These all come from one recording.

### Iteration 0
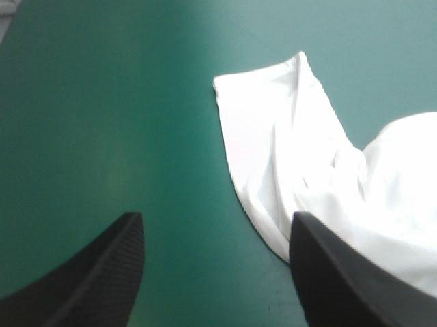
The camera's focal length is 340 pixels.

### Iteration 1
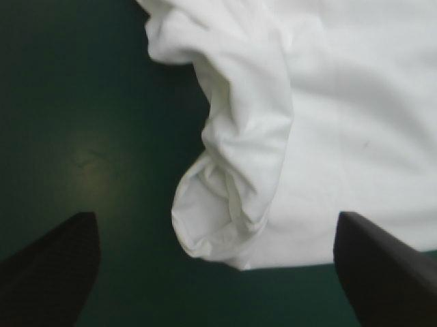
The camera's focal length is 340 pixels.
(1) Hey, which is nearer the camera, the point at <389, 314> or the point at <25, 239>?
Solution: The point at <389, 314>
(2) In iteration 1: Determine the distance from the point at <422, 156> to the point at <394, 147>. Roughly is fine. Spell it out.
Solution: Twenty-one millimetres
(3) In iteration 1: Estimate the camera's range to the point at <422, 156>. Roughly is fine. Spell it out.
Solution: Two hundred forty-nine millimetres
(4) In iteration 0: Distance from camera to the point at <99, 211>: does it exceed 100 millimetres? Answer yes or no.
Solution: Yes
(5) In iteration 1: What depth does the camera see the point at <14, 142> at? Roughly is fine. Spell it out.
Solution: Two hundred fifty-nine millimetres
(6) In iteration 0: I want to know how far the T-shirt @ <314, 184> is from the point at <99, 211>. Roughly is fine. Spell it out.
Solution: Two hundred nineteen millimetres
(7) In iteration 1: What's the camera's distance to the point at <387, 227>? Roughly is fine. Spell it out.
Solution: Two hundred fifty-five millimetres
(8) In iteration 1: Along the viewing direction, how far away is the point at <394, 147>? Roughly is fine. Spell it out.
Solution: Two hundred fifty millimetres
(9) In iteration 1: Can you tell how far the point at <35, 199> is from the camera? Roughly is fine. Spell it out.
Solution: Two hundred sixty-two millimetres
